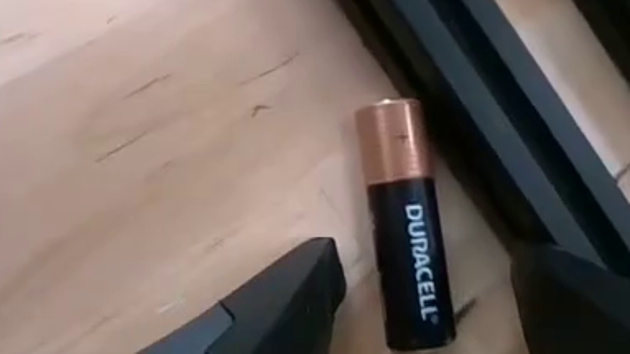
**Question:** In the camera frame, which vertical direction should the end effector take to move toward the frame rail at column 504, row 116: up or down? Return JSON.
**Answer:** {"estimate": "up"}

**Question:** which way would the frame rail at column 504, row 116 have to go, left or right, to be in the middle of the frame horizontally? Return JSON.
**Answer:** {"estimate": "left"}

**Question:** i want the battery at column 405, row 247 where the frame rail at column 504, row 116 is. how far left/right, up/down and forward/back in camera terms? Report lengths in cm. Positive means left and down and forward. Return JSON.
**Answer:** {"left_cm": -2.0, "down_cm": -2.5, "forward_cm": 0.6}

